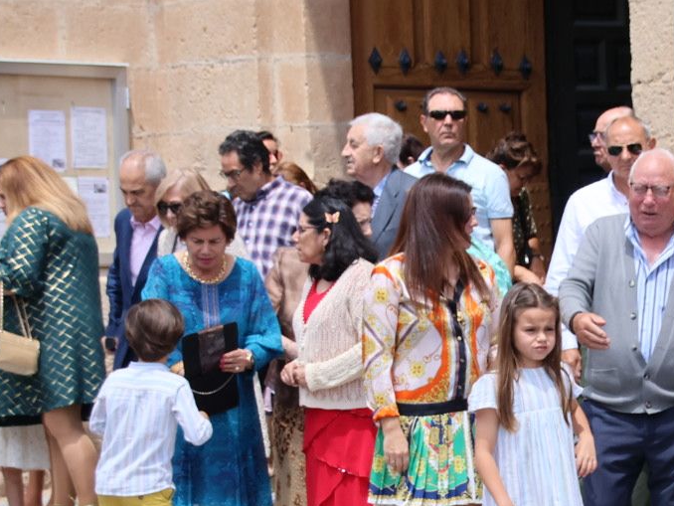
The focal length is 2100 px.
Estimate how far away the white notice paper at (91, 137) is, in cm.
1157.8
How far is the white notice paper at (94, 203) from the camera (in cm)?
1153.9
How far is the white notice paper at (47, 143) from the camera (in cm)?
1144.5
